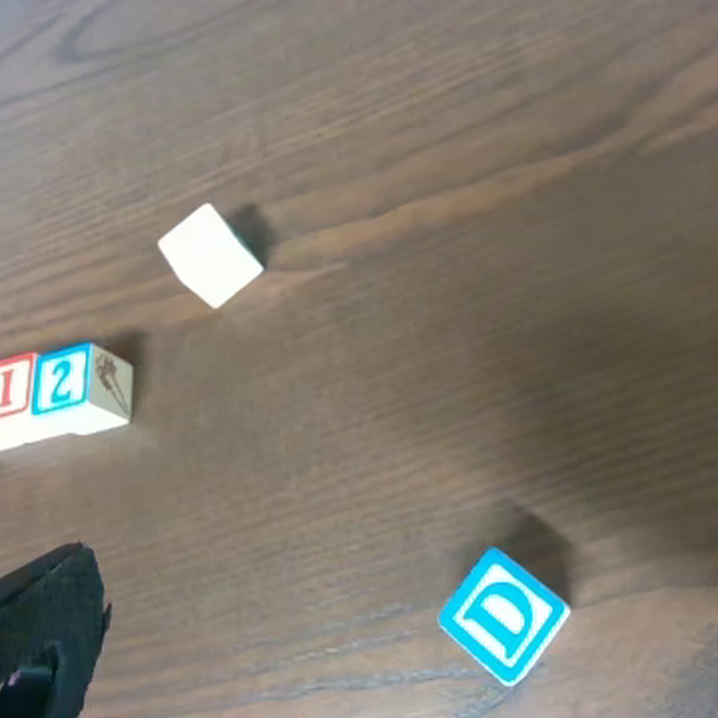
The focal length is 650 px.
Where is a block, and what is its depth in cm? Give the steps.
Position in the image: (503, 617)
Edge pixels: (462, 585), (543, 650)
Size in pixels = √((543 − 462)² + (650 − 585)²) = 104 px
Physical size ≈ 3.0 cm
Distance = focal length × physical size ÷ size in pixels = 650 × 3.0 ÷ 104 = 18.8 cm
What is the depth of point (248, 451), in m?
0.278
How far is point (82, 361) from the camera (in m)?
0.281
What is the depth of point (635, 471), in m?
0.233
